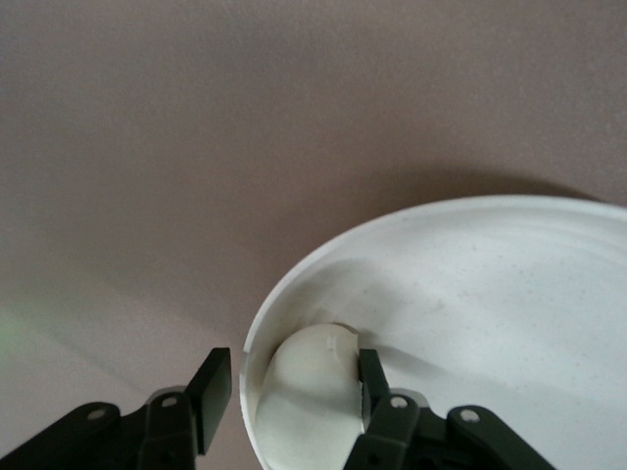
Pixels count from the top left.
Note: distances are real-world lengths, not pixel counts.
spatial distance the spot at pixel (84, 142) to the spot at pixel (585, 71): 7.8 inches
the spot at pixel (482, 382) distance from lens: 6.0 inches
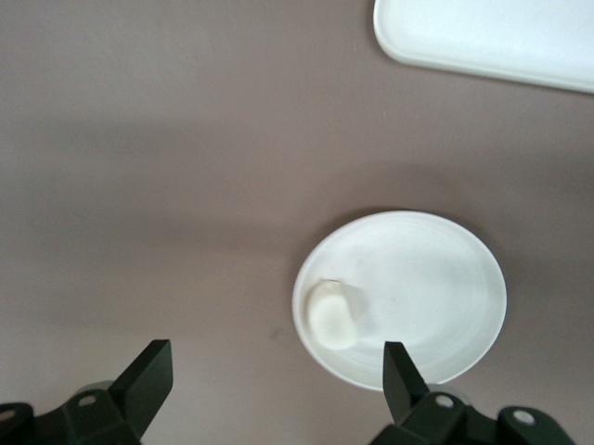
spatial distance the spot at pixel (461, 364) to the spot at pixel (444, 369): 0.8 inches
the spot at pixel (388, 195) distance from lens: 13.0 inches
